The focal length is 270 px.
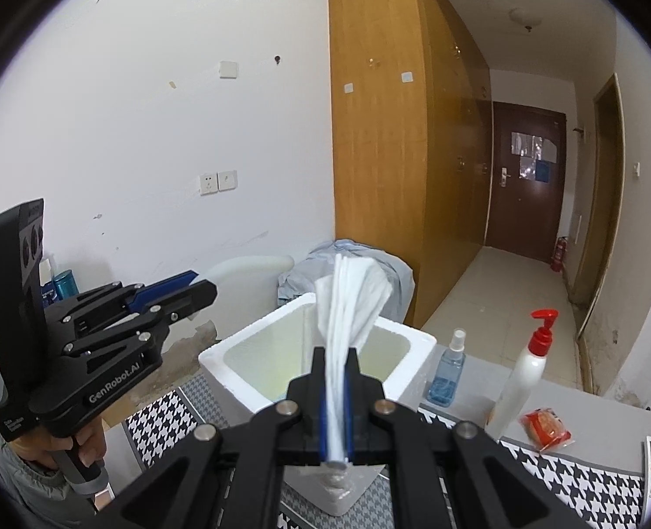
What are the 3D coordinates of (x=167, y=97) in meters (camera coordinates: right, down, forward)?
(-0.612, -0.658, 0.751)

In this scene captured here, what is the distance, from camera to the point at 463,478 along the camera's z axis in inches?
1.69

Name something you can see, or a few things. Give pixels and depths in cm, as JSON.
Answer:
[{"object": "white foam box", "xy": [264, 334], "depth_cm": 28.3}]

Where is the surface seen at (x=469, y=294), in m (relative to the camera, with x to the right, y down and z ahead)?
(1.253, 0.246, 2.082)

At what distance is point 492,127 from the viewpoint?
8.745 ft

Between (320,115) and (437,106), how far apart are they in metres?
0.652

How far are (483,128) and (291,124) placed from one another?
224.5cm

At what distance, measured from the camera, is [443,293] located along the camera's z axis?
1.958 m

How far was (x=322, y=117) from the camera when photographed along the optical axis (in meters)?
1.378

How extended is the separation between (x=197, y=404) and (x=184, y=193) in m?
0.855

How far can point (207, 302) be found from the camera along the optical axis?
169 millimetres

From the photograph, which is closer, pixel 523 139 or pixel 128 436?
pixel 128 436

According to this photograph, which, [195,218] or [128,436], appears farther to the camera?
[195,218]

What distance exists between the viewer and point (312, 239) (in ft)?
5.163

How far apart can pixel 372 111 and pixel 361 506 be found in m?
1.535

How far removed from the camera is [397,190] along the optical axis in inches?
52.61

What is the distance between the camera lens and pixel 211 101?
89.8 cm

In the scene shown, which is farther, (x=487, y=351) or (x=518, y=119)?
(x=518, y=119)
